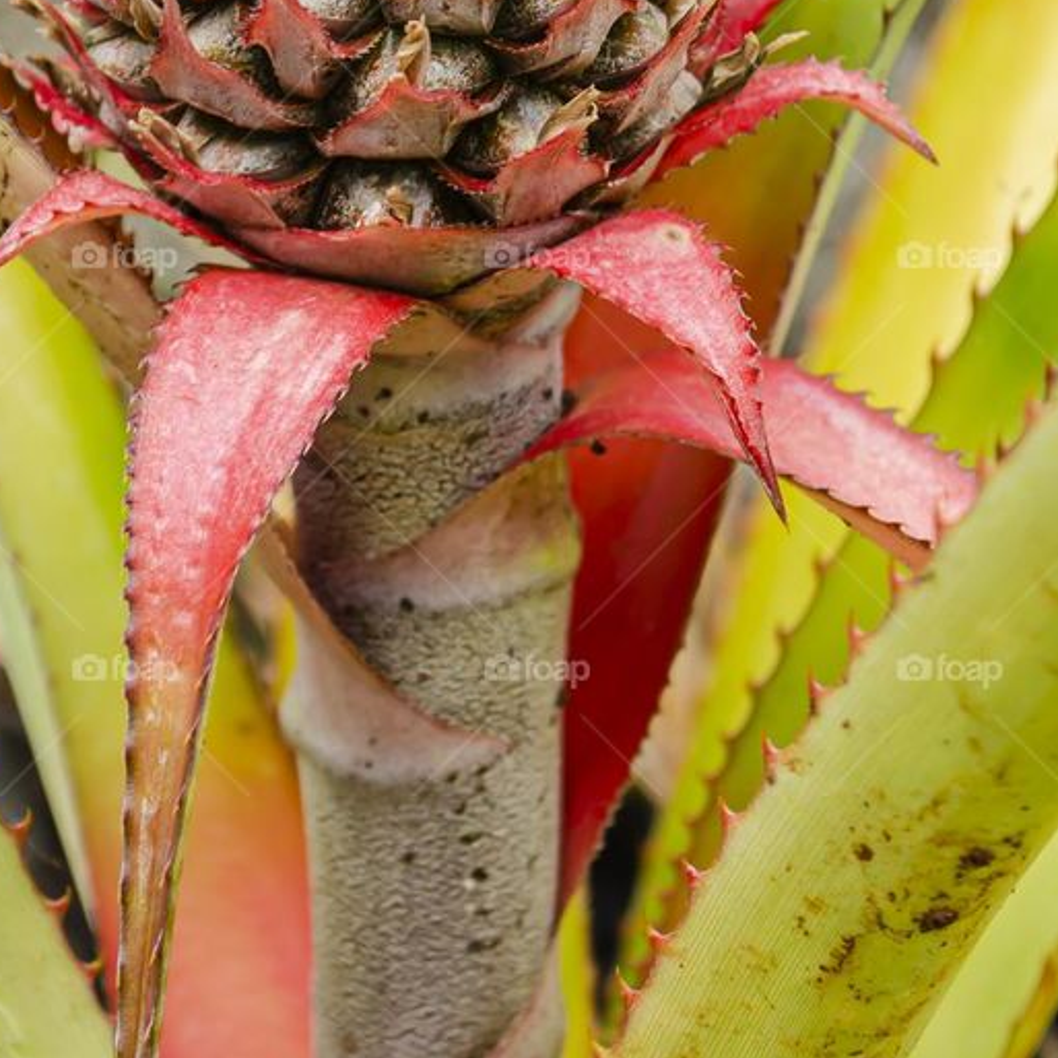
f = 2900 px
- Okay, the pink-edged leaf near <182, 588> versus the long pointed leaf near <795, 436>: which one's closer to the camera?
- The pink-edged leaf is closer to the camera.
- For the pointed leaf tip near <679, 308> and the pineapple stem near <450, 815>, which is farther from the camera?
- The pineapple stem lies farther out.
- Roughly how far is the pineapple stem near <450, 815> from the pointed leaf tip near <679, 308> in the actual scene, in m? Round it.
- I get 0.10 m.
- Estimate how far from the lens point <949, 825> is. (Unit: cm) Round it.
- Its depth is about 29 cm.
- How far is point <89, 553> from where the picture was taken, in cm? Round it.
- Roughly 45 cm.
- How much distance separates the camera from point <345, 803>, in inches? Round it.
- I'd estimate 15 in.
